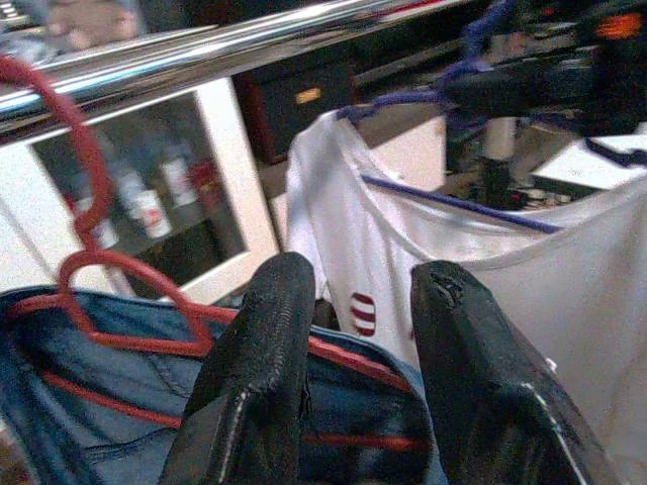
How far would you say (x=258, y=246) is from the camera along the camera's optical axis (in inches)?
34.42

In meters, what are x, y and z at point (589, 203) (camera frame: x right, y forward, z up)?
(0.180, 0.282, 0.027)

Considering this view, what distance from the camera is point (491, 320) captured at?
0.228 feet

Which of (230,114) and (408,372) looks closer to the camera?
(408,372)

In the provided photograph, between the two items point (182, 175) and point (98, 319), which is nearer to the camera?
point (98, 319)

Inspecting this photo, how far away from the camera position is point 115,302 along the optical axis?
8.49 inches

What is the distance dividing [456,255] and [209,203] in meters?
0.599

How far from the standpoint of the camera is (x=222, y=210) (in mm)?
825

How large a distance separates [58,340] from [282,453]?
231mm

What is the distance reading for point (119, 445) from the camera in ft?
0.854

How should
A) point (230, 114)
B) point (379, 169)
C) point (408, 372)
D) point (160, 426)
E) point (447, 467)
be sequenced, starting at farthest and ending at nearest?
point (230, 114) → point (379, 169) → point (160, 426) → point (408, 372) → point (447, 467)

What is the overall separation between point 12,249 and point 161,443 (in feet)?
1.600

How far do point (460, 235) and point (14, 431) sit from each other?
0.323 metres

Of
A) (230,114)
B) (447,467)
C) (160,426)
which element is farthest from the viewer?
(230,114)

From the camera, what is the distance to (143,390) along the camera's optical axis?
23.5 cm

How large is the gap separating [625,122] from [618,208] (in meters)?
0.081

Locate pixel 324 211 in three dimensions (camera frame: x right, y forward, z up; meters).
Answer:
(-0.004, 0.423, 0.032)

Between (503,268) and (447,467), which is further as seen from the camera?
(503,268)

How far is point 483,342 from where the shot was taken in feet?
0.215

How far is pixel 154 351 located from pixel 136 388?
0.040 meters

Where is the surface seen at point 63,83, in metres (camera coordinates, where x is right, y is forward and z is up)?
(-0.100, 0.154, 0.061)

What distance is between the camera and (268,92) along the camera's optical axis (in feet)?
2.677

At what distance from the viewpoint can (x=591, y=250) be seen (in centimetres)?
28.6
